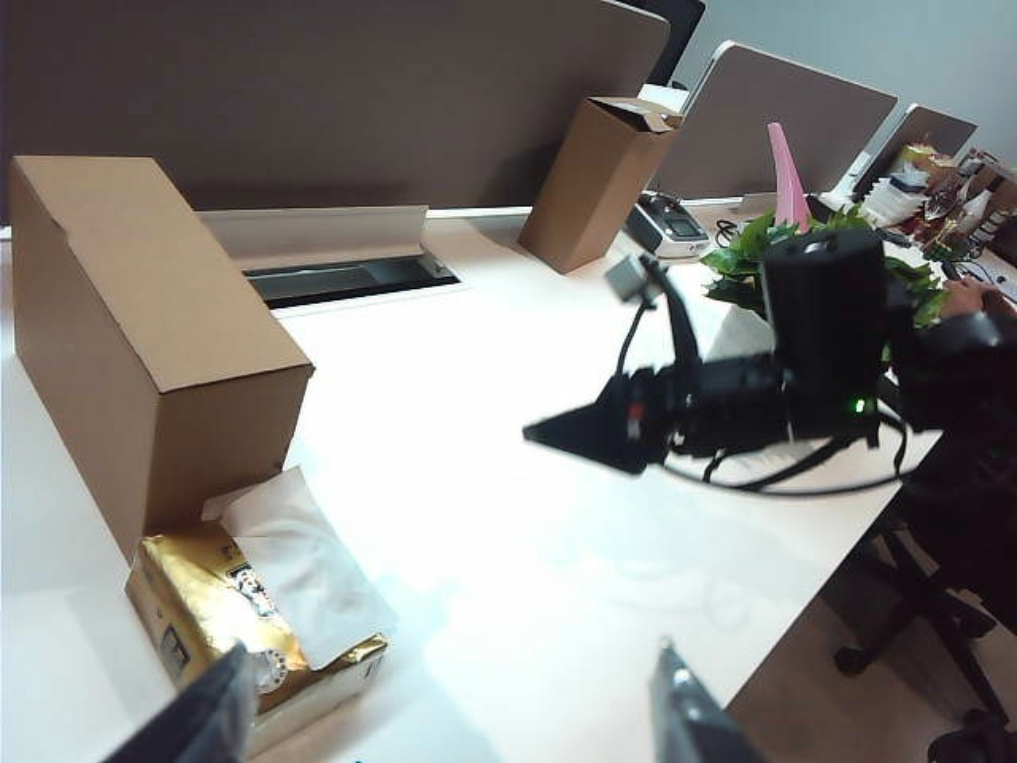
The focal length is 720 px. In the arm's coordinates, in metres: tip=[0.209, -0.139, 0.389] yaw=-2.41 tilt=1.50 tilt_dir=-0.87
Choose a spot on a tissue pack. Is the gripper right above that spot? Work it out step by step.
Tissue pack: at (256, 622)
Spot straight below the gripper: below the picture
Offset right in the picture ~ -0.049 m
Offset up in the picture ~ 0.215 m
Picture right, in the arm's axes = (cos(yaw), sin(yaw)) = (cos(-2.41), sin(-2.41)) = (-0.744, -0.668)
Picture up, in the arm's axes = (-sin(yaw), cos(yaw)) = (0.668, -0.744)
Move = offset right * picture right + offset up * picture up = -0.049 * (-0.744, -0.668) + 0.215 * (0.668, -0.744) = (0.180, -0.127) m
Goal = tip + move = (0.209, -0.139) + (0.180, -0.127) = (0.389, -0.266) m
Distance to move = sqrt(0.180**2 + (-0.127)**2) = 0.220 m
Lined up (within 0.02 m)? 0.220 >= 0.02, so no
